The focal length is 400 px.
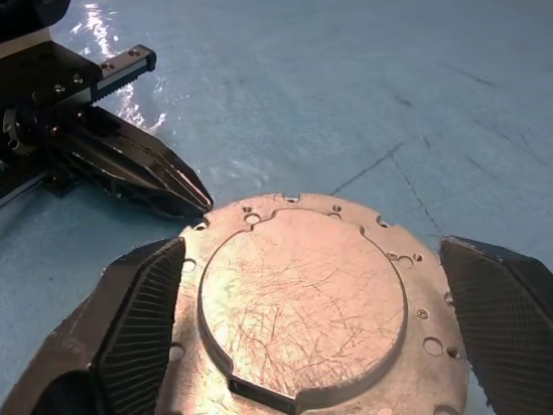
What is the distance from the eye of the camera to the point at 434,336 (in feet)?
0.32

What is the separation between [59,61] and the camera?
0.543 feet

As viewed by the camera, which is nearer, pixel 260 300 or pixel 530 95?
pixel 260 300

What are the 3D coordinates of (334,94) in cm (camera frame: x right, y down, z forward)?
(3.8, -7.3, 25.8)

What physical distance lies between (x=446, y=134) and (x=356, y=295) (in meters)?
0.17

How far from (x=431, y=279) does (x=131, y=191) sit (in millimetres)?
120

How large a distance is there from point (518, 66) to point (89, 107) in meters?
0.28

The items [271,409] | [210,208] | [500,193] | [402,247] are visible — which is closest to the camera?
[271,409]

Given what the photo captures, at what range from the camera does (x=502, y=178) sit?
0.20m

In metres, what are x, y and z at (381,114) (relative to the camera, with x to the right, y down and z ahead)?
(0.064, -0.057, 0.243)

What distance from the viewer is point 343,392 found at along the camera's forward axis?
0.275 ft

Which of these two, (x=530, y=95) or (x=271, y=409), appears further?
(x=530, y=95)

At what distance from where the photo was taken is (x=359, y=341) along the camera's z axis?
89 mm

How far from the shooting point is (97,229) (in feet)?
0.60

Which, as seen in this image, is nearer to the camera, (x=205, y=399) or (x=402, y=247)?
(x=205, y=399)

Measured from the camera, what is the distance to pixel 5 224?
7.22 inches

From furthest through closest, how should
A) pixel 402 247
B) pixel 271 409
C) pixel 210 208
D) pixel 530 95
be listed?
pixel 530 95, pixel 210 208, pixel 402 247, pixel 271 409

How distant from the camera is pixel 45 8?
0.15 meters

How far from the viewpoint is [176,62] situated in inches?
11.33

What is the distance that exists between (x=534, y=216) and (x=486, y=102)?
0.10 meters

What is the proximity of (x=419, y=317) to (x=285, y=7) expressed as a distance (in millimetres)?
330

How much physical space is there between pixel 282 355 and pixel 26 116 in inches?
5.66

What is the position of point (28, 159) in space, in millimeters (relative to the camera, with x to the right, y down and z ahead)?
(-110, -21, 173)
